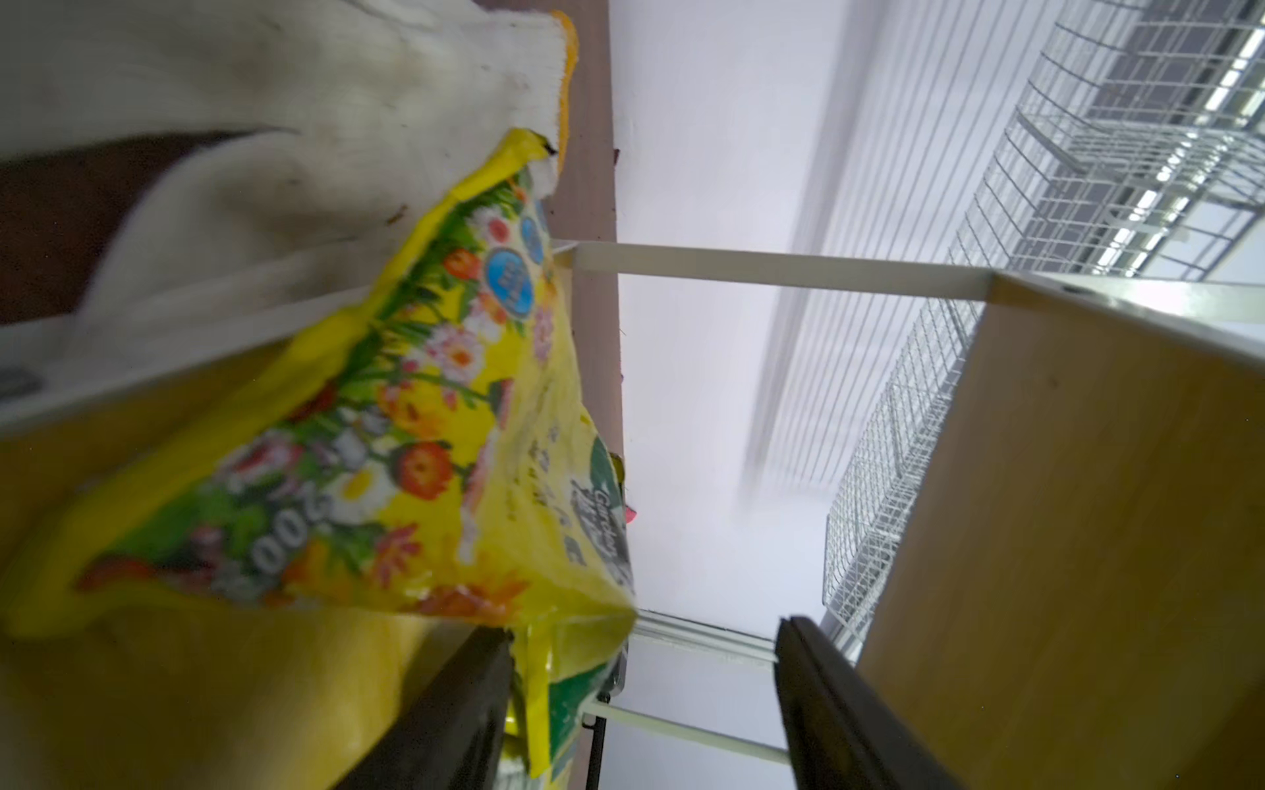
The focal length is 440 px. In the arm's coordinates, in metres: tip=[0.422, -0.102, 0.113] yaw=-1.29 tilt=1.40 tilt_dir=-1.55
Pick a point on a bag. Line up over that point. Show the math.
Bag: at (383, 438)
Spot straight below the gripper: (586, 630)
Gap right in the picture ≈ 0.000 m
Gap up in the picture ≈ 0.052 m
Picture right, in the arm's axes = (cos(yaw), sin(yaw)) = (cos(-1.29), sin(-1.29)) = (0.277, -0.961)
Picture up, in the arm's axes = (-sin(yaw), cos(yaw)) = (0.961, 0.277)
Move = gap right × picture right + gap up × picture up = 0.000 × (0.277, -0.961) + 0.052 × (0.961, 0.277) = (0.050, 0.014) m
Goal = tip + move = (0.422, -0.102) + (0.050, 0.014) = (0.472, -0.088) m
Distance to move = √(0.050² + 0.014²) = 0.052 m
Lined up before the move (within 0.02 m)? 0.052 ≥ 0.02, so no
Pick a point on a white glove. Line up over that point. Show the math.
White glove: at (273, 103)
Spot straight below the gripper: (586, 630)
Gap right in the picture ≈ 0.047 m (measured parallel to the ground, though from here the point appears left of the landing spot)
Gap up in the picture ≈ 0.083 m
Picture right, in the arm's axes = (cos(yaw), sin(yaw)) = (cos(-1.29), sin(-1.29)) = (0.277, -0.961)
Picture up, in the arm's axes = (-sin(yaw), cos(yaw)) = (0.961, 0.277)
Move = gap right × picture right + gap up × picture up = 0.047 × (0.277, -0.961) + 0.083 × (0.961, 0.277) = (0.093, -0.022) m
Goal = tip + move = (0.422, -0.102) + (0.093, -0.022) = (0.515, -0.124) m
Distance to move = √(0.093² + (-0.022)²) = 0.096 m
Lined up before the move (within 0.02 m)? 0.096 ≥ 0.02, so no
